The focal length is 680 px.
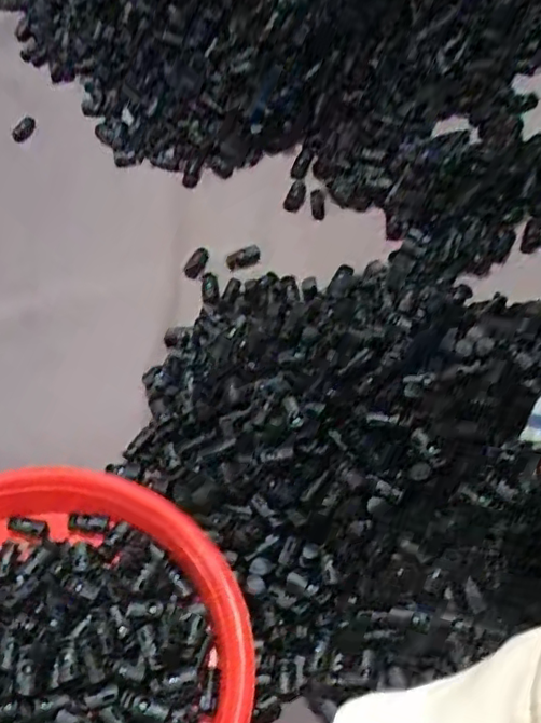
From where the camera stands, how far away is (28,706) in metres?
0.330

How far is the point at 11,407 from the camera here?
1.665ft

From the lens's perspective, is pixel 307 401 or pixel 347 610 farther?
pixel 307 401

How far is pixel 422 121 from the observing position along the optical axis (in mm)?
779

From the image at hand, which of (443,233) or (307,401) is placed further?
(443,233)

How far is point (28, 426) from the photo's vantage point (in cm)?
50.5

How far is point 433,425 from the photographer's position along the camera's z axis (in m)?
0.447

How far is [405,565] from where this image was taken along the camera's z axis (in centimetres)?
40.5

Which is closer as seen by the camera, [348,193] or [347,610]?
[347,610]

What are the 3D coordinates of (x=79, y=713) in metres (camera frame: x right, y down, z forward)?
(-0.102, 0.191, 0.330)

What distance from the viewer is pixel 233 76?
27.16 inches

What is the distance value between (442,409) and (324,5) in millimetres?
417

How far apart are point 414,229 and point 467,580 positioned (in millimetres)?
305

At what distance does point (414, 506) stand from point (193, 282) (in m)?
0.257

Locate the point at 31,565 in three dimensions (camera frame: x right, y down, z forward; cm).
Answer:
(-14.8, 12.7, 39.3)

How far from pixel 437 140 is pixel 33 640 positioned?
0.555m

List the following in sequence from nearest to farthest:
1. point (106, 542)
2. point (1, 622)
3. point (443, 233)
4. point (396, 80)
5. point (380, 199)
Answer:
point (1, 622), point (106, 542), point (443, 233), point (380, 199), point (396, 80)

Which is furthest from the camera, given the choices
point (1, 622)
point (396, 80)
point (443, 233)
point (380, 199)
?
point (396, 80)

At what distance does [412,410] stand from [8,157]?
18.44 inches

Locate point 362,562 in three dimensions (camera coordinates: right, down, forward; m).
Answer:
(0.055, 0.122, 0.405)

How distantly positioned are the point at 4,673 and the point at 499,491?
30.8 cm

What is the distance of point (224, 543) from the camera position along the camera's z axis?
40.4 centimetres

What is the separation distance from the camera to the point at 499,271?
584 mm
